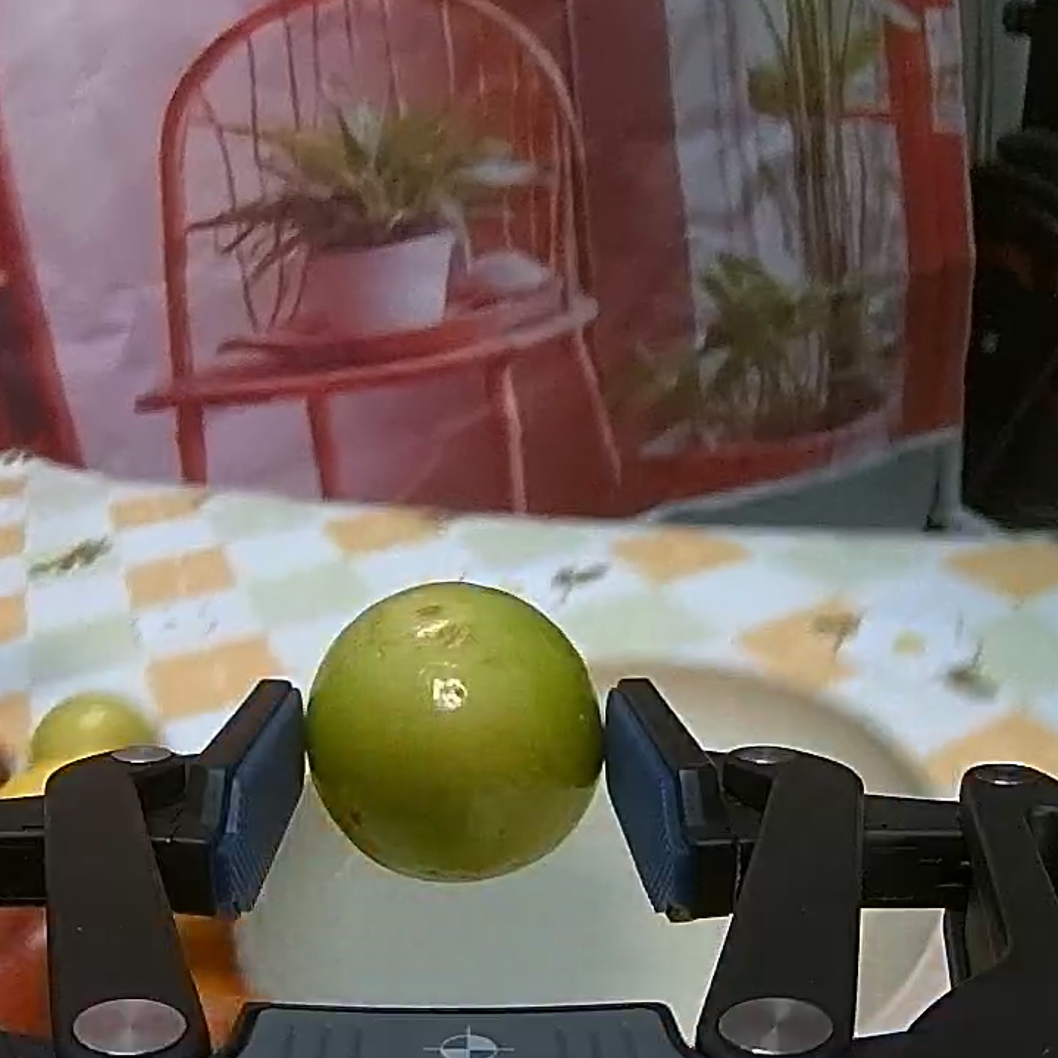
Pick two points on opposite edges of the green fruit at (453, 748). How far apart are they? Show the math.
Actual size ≈ 3.9 cm
Opposite edges: (453, 582), (453, 882)
Size in the image = 882 - 582 = 300 px
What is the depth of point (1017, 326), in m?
1.262
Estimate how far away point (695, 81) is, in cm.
107.2
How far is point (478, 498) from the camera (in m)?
1.135
